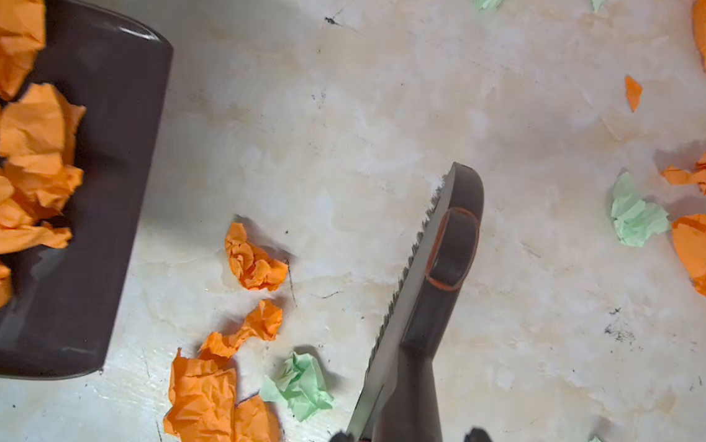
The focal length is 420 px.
In this image, the depth of the spot at (316, 91) is roughly 33.0 cm.
In this image, the depth of the spot at (651, 64) is roughly 32.1 cm.
In this image, the depth of the spot at (414, 429) is roughly 9.2 cm.
In this image, the depth of the spot at (302, 129) is roughly 32.9 cm.
